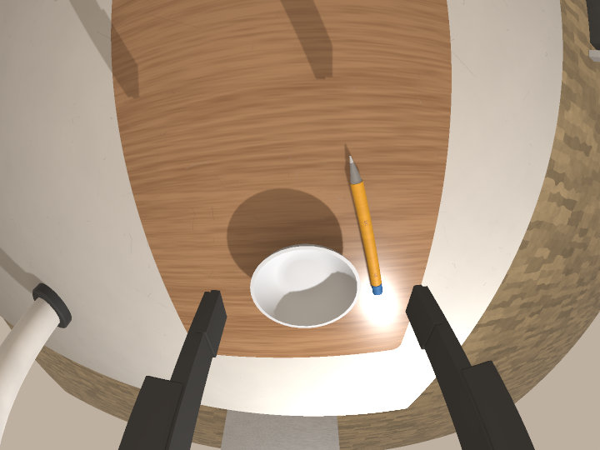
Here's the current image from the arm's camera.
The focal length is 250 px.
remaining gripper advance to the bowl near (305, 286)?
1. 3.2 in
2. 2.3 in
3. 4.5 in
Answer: 1. 3.2 in
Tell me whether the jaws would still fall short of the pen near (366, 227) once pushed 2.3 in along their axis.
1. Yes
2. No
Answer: 1. Yes
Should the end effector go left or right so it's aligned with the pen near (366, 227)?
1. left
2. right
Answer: 2. right
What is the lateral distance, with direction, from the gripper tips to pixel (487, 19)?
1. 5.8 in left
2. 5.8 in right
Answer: 2. 5.8 in right
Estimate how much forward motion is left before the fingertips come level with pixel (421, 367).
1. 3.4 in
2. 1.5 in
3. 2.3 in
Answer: 1. 3.4 in
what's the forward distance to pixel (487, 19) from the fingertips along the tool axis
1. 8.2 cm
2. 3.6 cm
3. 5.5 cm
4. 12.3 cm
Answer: 1. 8.2 cm
